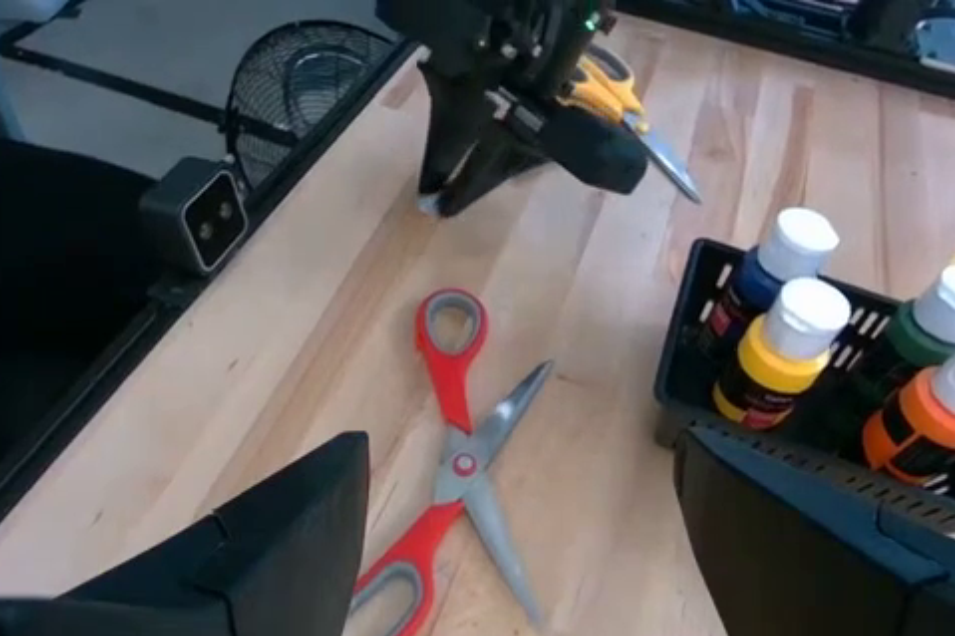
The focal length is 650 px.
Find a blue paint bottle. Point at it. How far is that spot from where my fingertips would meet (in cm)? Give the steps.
Where the fingertips would meet: at (538, 467), depth ~ 10.9 cm
Blue paint bottle: at (788, 258), depth ~ 27.6 cm
Ahead = object depth - fingertip depth = 27.6 - 10.9 = 16.7 cm
Right of the fingertips ~ 12.3 cm
Down from the fingertips ~ -6.0 cm
Straight-line distance = sqrt(ahead**2 + right**2 + down**2) = sqrt(16.7**2 + 12.3**2 + (-6.0)**2) = 21.6 cm
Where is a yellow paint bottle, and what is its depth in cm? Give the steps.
Location: (784, 349)
Edge pixels: (741, 424), (825, 281)
Size in pixels = sqrt((825 - 741)**2 + (424 - 281)**2) = 166 px
True size ~ 7.0 cm
Depth = focal length * true size / size in pixels = 650 * 7.0 / 166 = 27.4 cm
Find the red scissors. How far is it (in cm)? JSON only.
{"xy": [465, 487], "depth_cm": 29.4}
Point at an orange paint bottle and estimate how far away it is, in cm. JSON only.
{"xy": [940, 417], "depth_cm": 25.2}
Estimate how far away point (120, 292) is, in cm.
58.1
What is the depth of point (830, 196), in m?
0.456
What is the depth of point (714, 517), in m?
0.101
